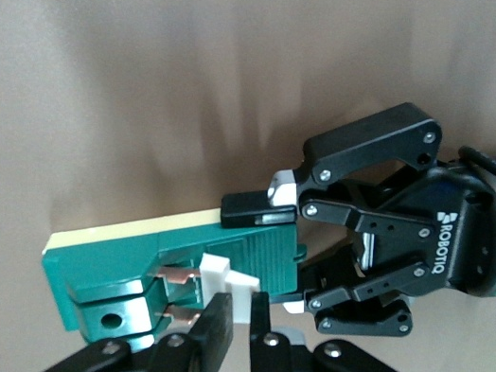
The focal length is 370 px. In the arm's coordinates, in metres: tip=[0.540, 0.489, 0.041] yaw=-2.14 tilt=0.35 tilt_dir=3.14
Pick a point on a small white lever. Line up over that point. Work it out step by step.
Small white lever: pixel (227, 276)
Going straight down, the gripper lands at: (236, 317)
Error right in the image: about -0.003 m
Error up in the image: about 0.022 m
Image right, in the arm's axes = (cos(yaw), sin(yaw)) = (cos(-2.14), sin(-2.14)) = (-0.539, -0.842)
Image up, in the arm's axes = (-sin(yaw), cos(yaw)) = (0.842, -0.539)
Move = error right * image right + error up * image up = -0.003 * (-0.539, -0.842) + 0.022 * (0.842, -0.539) = (0.020, -0.009) m
New position = tip + move = (0.540, 0.489) + (0.020, -0.009) = (0.560, 0.480) m
Length of the move = sqrt(0.020^2 + (-0.009)^2) = 0.022 m
Lined up before moving (within 0.02 m)? 0.022 >= 0.02, so no
